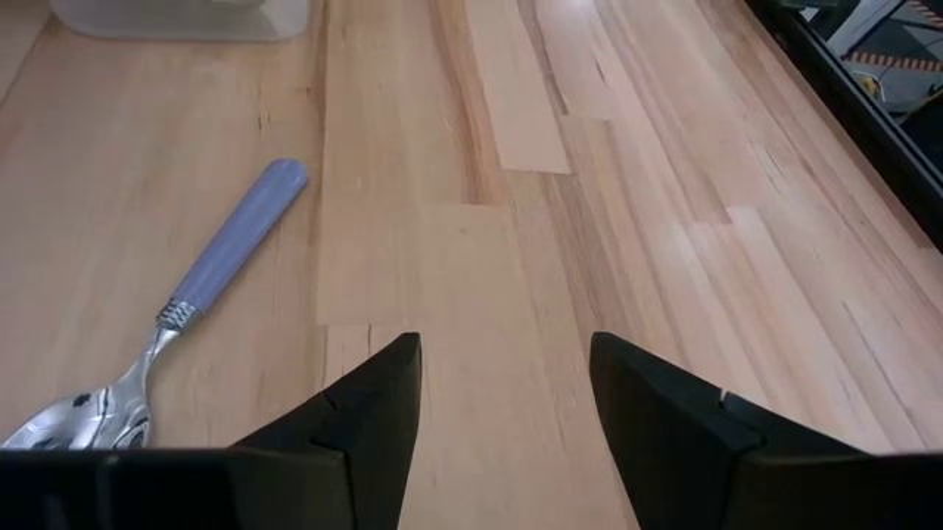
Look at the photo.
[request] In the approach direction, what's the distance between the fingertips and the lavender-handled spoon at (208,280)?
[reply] 7.2 centimeters ahead.
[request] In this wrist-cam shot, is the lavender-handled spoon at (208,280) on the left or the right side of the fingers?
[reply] Left for the lavender-handled spoon at (208,280).
